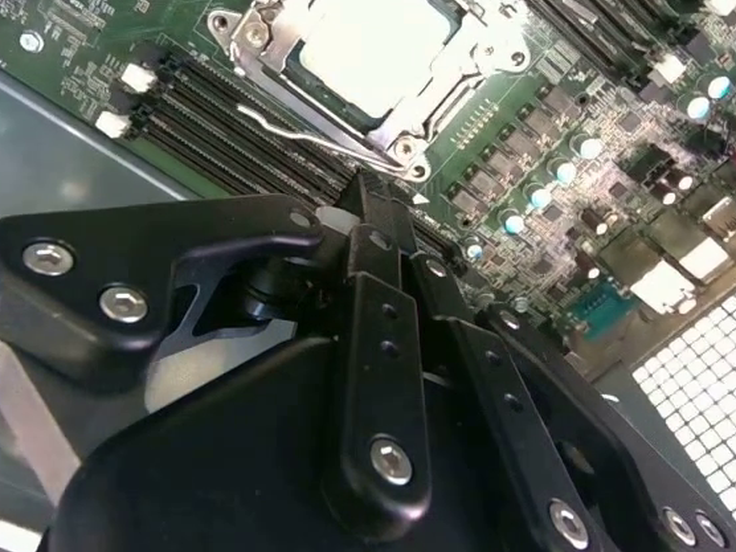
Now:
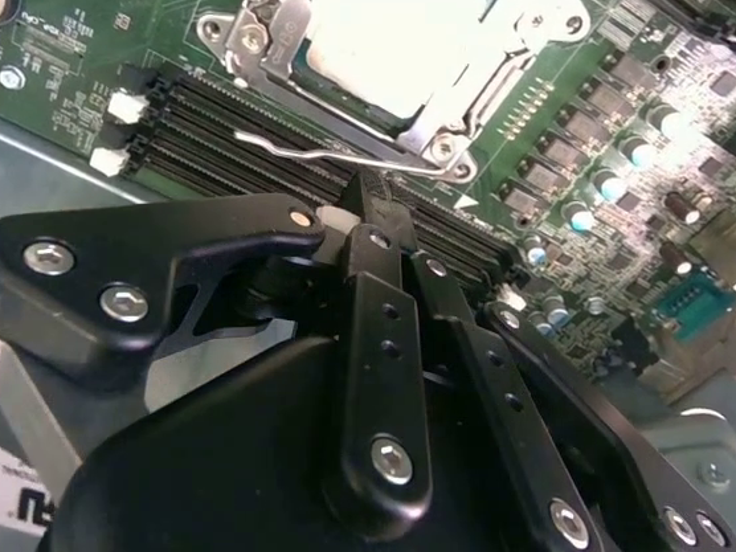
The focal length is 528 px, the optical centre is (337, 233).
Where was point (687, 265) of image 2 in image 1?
[596, 271]
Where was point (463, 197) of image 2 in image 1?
[417, 195]
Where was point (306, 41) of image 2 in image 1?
[301, 42]
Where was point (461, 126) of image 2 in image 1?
[421, 131]
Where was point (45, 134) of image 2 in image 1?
[52, 97]
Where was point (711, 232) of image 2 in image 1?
[616, 246]
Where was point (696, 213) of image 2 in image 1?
[605, 226]
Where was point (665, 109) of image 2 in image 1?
[584, 136]
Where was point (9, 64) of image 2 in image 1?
[31, 29]
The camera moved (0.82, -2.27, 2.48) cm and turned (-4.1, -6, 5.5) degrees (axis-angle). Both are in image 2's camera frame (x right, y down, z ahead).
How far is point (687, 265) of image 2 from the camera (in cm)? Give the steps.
In image 1: (596, 271)
Lens distortion: small
Without the rotation = (596, 271) rotated by (4.1, 6, -5.5) degrees = (669, 205)
Shift in y = 205 - 265 = -60 px
Pixels from centre = 205 - 233 = -28 px
Depth = (focal length * move down - pixels from centre * move ahead) / shift = (528 * (-2.27) - (-28) * 2.48) / (-60) = (-1198.56 - (-69.44)) / (-60) = -1129.12 / (-60) = 18.8 cm
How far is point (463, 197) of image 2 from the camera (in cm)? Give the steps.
In image 1: (417, 195)
Lens distortion: small
Without the rotation = (417, 195) rotated by (4.1, 6, -5.5) degrees = (470, 145)
Shift in y = 145 - 197 = -52 px
Pixels from centre = 145 - 233 = -88 px
Depth = (focal length * move down - pixels from centre * move ahead) / shift = (528 * (-2.27) - (-88) * 2.48) / (-52) = (-1198.56 - (-218.24)) / (-52) = -980.32 / (-52) = 18.9 cm
